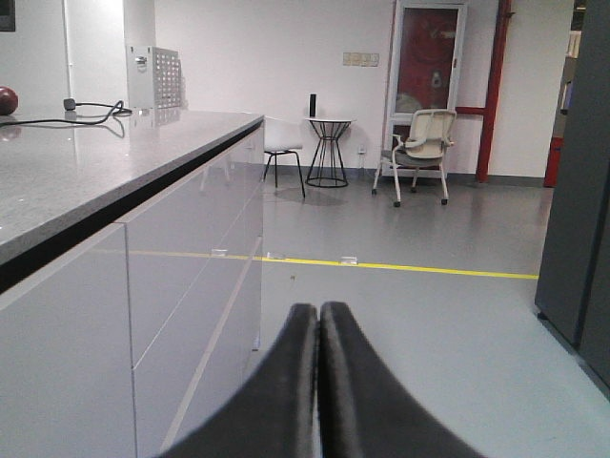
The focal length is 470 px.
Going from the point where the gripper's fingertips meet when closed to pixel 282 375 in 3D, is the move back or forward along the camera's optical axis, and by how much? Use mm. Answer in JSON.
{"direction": "back", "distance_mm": 38}

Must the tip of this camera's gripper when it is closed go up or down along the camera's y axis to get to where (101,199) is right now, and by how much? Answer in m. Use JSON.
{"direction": "up", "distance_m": 0.040}

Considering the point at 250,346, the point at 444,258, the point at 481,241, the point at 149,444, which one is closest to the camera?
the point at 149,444

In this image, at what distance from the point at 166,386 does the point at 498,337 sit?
1.80 metres

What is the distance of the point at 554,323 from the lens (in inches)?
84.76

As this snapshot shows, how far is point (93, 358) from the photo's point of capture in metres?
0.50

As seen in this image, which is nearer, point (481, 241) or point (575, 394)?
point (575, 394)

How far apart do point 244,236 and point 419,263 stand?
72.82 inches

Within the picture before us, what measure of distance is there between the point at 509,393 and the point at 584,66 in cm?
134.9

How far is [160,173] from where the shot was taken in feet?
2.14

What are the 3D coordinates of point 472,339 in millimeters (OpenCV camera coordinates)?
(785, 573, 2094)

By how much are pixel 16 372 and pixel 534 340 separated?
87.32 inches

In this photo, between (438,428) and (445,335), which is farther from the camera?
(445,335)

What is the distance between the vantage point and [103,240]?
0.50m

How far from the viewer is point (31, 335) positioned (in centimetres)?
38.4

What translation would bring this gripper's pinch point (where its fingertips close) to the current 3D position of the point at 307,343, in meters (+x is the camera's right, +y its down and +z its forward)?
(0.002, -0.003, -0.026)

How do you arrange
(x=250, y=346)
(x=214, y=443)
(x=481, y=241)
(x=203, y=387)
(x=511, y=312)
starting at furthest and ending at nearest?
(x=481, y=241)
(x=511, y=312)
(x=250, y=346)
(x=203, y=387)
(x=214, y=443)

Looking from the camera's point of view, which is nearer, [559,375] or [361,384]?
[361,384]

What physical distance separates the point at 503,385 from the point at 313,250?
1.55 m

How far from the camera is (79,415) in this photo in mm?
474

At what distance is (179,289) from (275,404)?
727 millimetres

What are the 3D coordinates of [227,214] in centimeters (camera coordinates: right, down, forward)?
(-15.9, 1.2, 112.0)

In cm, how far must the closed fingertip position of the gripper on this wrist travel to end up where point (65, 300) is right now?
38.1

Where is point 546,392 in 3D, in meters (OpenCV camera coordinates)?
(0.926, 0.673, 1.746)

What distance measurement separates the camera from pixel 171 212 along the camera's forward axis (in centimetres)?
71.2

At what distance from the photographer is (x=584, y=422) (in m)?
1.59

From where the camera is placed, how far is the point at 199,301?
2.961 feet
